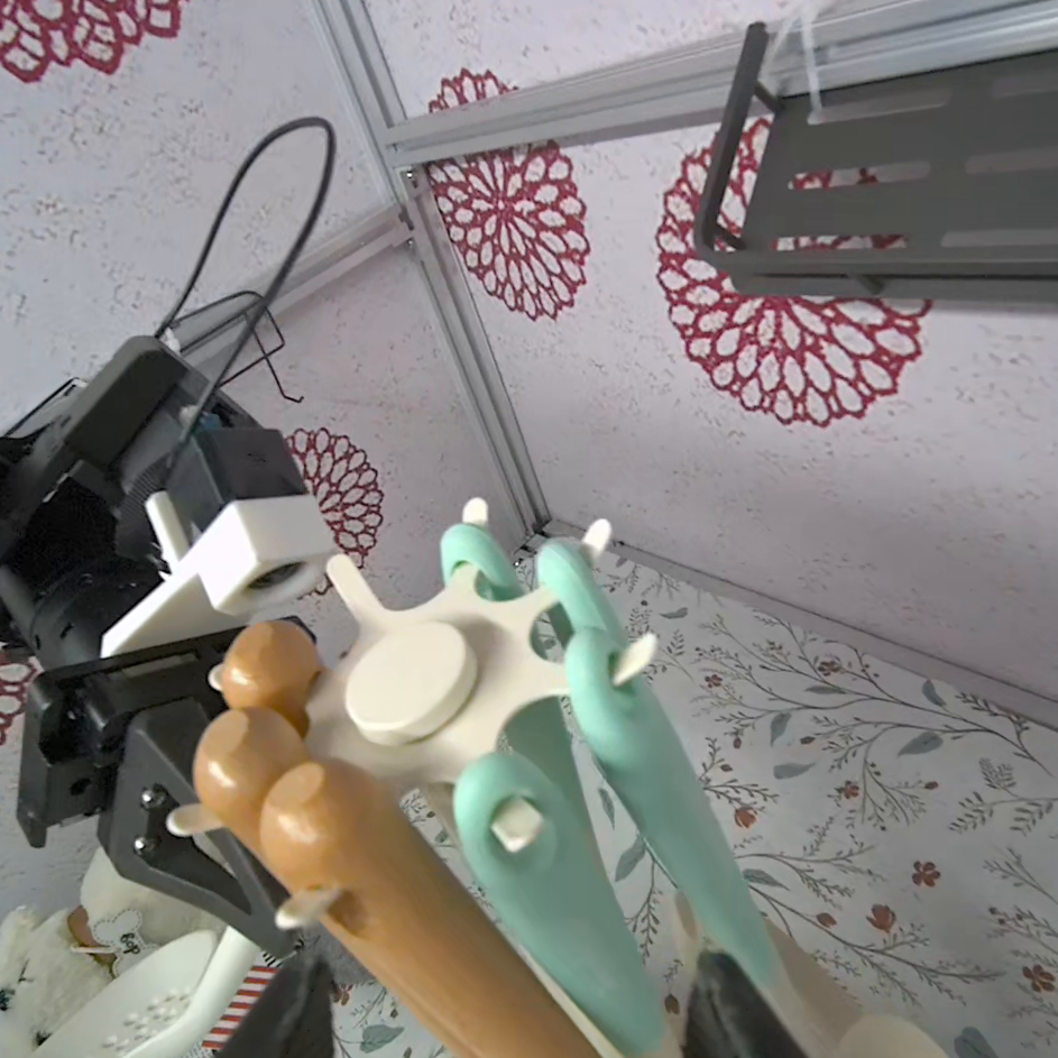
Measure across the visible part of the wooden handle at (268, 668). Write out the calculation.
Physical size ≈ 2.0 cm
Endpoints: (227, 652), (312, 685)
Size in pixels = √((312 − 227)² + (685 − 652)²) = 91 px
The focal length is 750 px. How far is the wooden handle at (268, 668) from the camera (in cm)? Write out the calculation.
Depth = focal length × physical size ÷ size in pixels = 750 × 2.0 ÷ 91 = 16.5 cm
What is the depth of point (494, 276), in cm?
76.9
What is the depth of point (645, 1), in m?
0.479
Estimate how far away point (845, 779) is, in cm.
55.2
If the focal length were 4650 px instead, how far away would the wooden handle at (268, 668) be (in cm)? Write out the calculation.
Depth = focal length × physical size ÷ size in pixels = 4650 × 2.0 ÷ 91 = 102.2 cm
